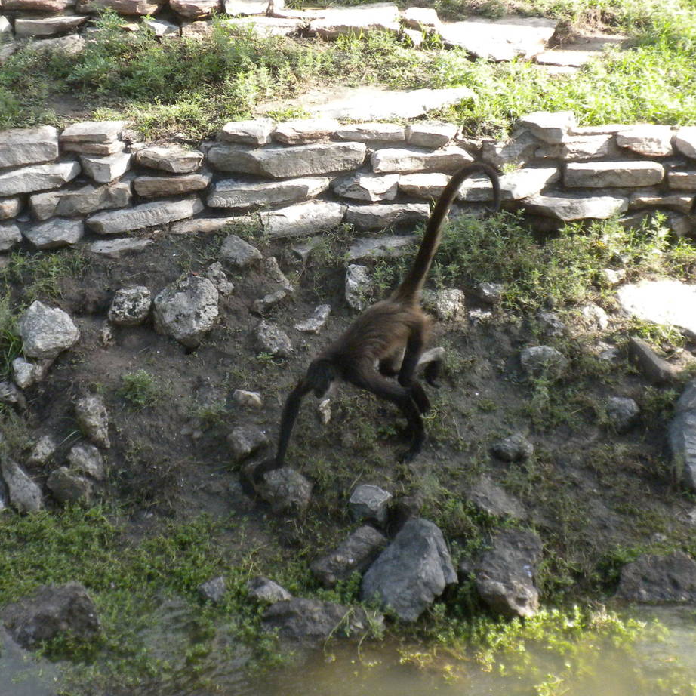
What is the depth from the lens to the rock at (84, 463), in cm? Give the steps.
Opposite edges: (67, 455), (106, 474)
Actual size across the line of sight ≈ 13.9 cm
Size in the image = √((106 - 67)² + (474 - 455)²) = 43 px
Focal length ≈ 1810 px
Depth = focal length · actual size / size in the image = 1810 · 13.9 / 43 = 585.1 cm
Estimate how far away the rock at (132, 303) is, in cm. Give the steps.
Opposite edges: (110, 305), (151, 305)
Actual size across the line of sight ≈ 15.2 cm
Size in the image = 151 - 110 = 41 px
Depth = focal length · actual size / size in the image = 1810 · 15.2 / 41 = 671.0 cm
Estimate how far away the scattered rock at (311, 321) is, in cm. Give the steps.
Opposite edges: (297, 331), (330, 305)
Actual size across the line of sight ≈ 16.3 cm
Size in the image = √((330 - 297)² + (331 - 305)²) = 42 px
Depth = focal length · actual size / size in the image = 1810 · 16.3 / 42 = 702.5 cm
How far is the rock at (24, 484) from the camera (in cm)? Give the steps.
Opposite edges: (6, 455), (24, 513)
Actual size across the line of sight ≈ 22.9 cm
Size in the image = √((24 - 6)² + (513 - 455)²) = 61 px
Depth = focal length · actual size / size in the image = 1810 · 22.9 / 61 = 679.5 cm
